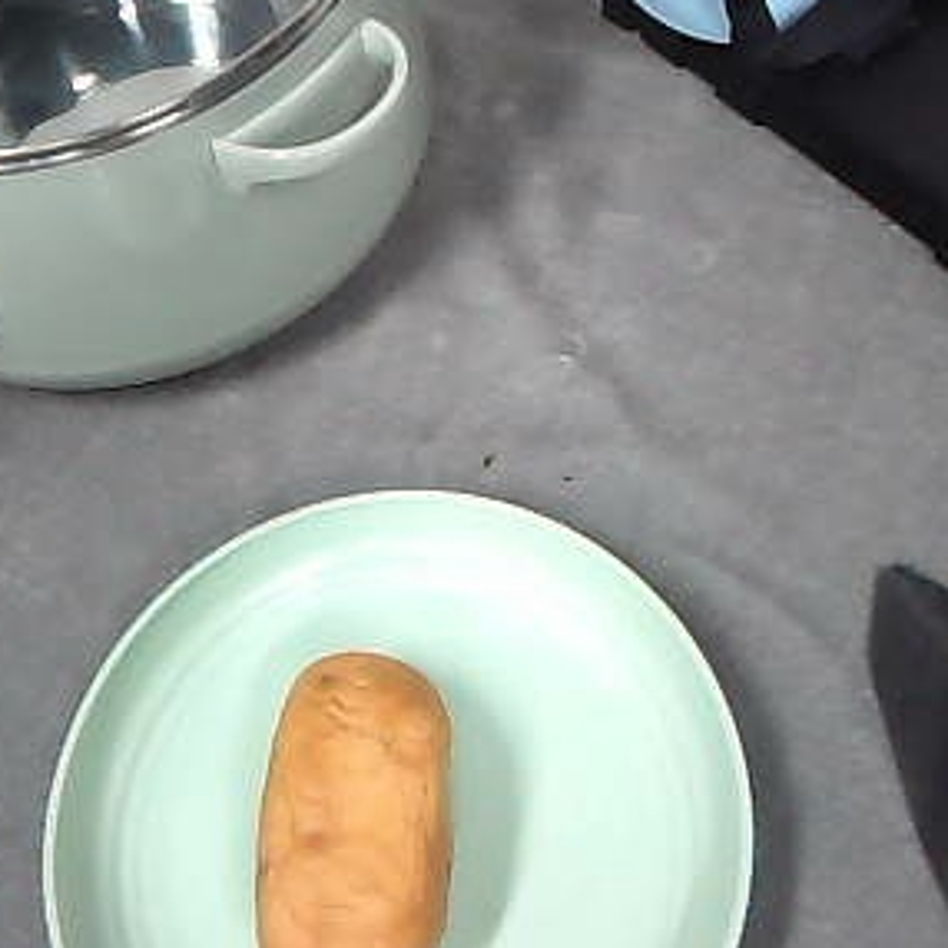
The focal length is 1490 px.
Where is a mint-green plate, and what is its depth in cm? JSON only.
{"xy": [604, 843], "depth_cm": 42.2}
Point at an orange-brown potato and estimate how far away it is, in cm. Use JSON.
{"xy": [356, 846], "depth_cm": 39.0}
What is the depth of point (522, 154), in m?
0.608
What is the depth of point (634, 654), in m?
0.450
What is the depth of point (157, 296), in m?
0.501
